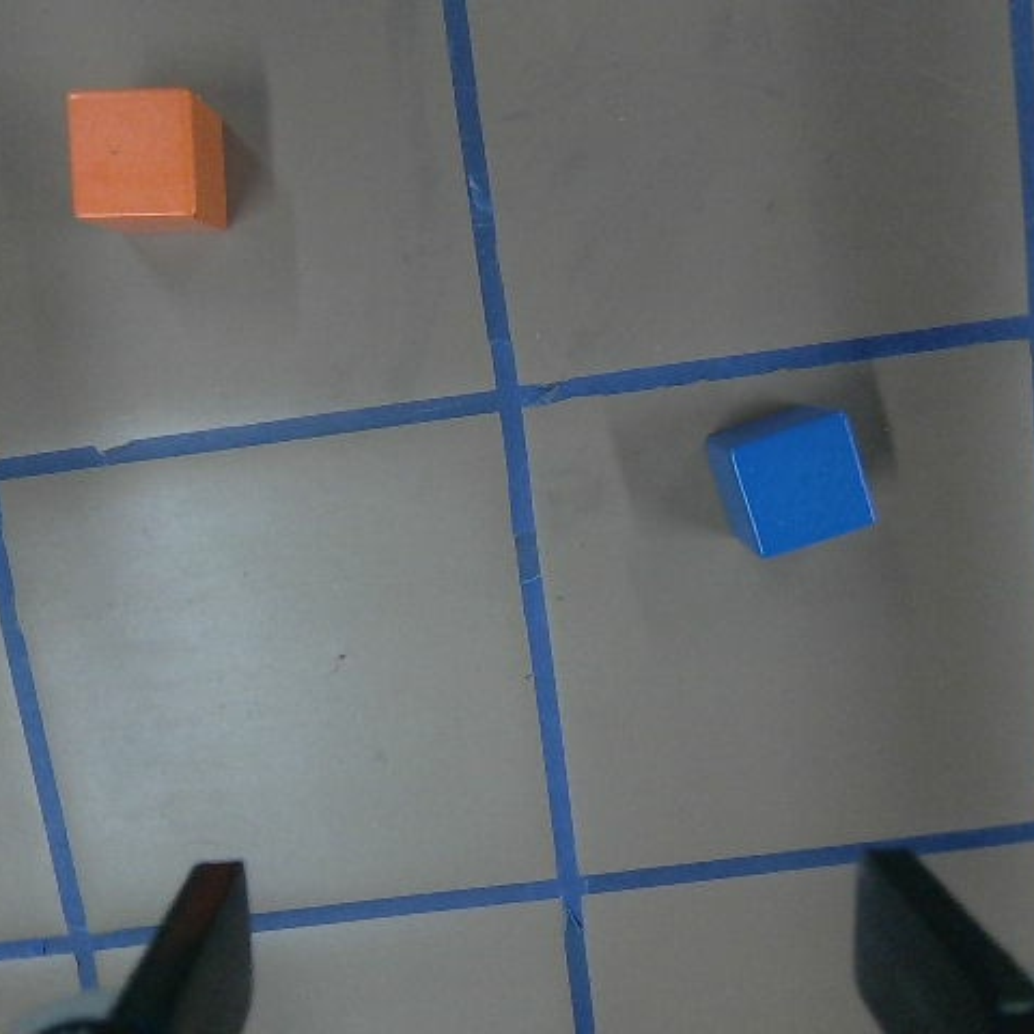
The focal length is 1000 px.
Measured from the camera, the blue block is 0.405 m away.
The blue block measures 0.056 m across.
